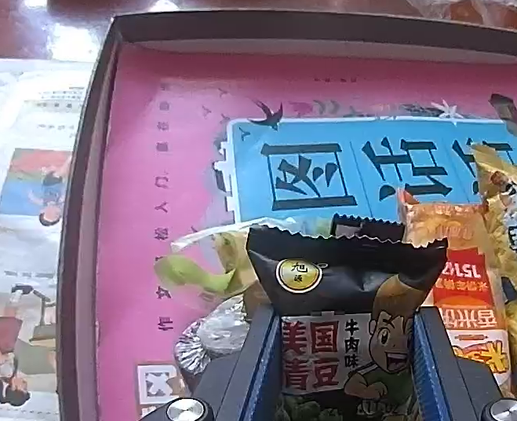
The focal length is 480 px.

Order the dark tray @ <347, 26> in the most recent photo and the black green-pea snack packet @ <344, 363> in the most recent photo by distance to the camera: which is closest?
the black green-pea snack packet
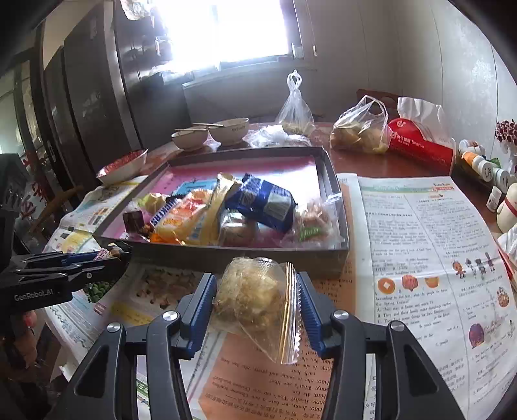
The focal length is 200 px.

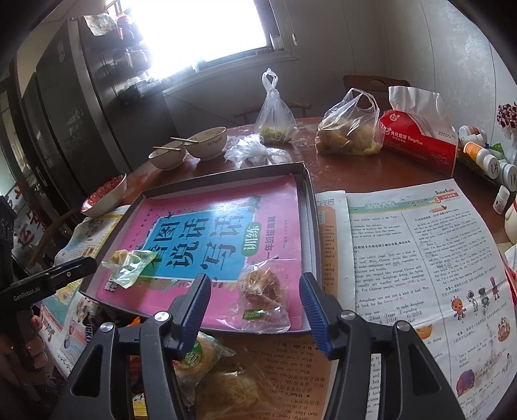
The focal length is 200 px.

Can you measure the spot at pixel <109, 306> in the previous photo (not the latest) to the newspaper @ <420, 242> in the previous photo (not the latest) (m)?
0.362 m
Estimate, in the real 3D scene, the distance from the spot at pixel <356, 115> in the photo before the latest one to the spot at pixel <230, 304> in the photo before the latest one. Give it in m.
0.453 m
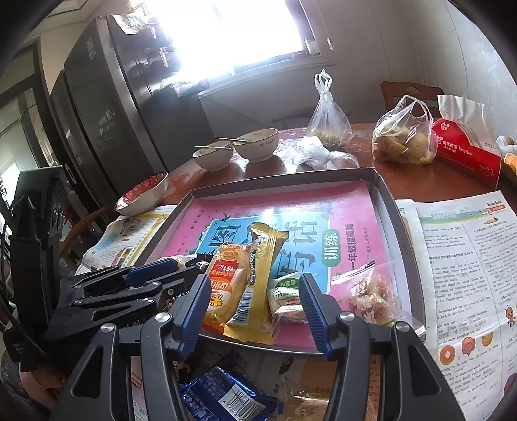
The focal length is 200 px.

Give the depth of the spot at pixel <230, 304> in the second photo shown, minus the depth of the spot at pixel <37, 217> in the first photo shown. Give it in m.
-0.108 m
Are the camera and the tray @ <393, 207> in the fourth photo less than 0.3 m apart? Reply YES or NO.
YES
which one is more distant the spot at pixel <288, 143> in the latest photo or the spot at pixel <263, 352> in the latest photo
the spot at pixel <288, 143> in the latest photo
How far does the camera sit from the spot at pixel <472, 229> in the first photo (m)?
0.179 m
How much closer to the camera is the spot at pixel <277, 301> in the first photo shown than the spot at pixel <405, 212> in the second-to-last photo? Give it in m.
0.089 m
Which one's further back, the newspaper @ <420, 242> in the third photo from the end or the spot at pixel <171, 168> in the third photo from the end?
the spot at pixel <171, 168> in the third photo from the end
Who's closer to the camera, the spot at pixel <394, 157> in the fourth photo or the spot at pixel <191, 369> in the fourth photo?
the spot at pixel <191, 369> in the fourth photo
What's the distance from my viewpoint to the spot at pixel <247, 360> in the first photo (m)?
0.099 m
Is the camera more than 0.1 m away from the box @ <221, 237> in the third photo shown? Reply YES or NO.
YES
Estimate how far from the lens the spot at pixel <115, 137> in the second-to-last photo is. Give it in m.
0.733 m
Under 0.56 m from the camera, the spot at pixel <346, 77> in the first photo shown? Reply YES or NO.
YES
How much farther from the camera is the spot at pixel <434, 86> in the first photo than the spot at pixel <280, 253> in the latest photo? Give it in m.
0.054 m
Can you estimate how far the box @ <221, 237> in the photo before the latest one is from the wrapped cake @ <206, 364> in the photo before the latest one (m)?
0.159 m
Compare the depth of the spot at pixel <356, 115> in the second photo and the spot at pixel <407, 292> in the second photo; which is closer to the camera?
the spot at pixel <407, 292> in the second photo
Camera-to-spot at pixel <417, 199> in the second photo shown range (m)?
0.225 m
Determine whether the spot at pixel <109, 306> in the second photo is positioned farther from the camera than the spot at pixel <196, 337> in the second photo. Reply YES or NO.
YES
